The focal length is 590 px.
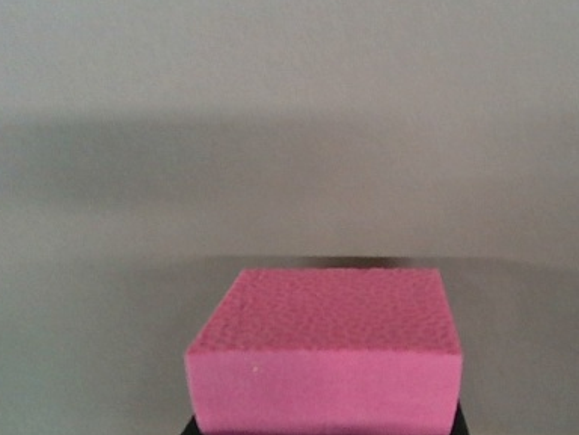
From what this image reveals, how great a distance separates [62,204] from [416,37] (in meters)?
0.126

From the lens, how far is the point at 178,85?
0.591 feet

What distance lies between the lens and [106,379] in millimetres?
226

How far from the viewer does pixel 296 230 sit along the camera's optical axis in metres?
0.189

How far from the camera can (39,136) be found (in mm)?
196

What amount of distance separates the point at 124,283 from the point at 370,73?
110 mm

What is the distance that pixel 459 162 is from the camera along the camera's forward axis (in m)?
0.171

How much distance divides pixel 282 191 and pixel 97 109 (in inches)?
2.44

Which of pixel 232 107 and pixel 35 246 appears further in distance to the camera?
pixel 35 246

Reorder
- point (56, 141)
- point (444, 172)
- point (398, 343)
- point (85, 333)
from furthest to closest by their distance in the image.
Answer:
point (85, 333)
point (56, 141)
point (444, 172)
point (398, 343)

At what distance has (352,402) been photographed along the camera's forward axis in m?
0.127

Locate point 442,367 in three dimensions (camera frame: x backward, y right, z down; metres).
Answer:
(-0.122, 0.033, 0.032)

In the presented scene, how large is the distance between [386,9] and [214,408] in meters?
0.112

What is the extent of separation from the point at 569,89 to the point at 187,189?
0.119m

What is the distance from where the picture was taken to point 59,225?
0.676 ft

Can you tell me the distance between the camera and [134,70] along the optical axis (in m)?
0.182

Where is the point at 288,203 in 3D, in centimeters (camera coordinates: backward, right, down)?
(-18.8, 0.0, -0.5)

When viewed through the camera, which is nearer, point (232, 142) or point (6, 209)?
point (232, 142)

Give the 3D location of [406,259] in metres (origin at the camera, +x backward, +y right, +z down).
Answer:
(-0.185, 0.038, 0.013)

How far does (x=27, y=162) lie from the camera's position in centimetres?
20.0

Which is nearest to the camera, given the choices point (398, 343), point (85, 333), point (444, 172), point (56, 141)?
point (398, 343)

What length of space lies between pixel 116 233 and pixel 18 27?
0.068 metres

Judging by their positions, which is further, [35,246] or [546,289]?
[35,246]
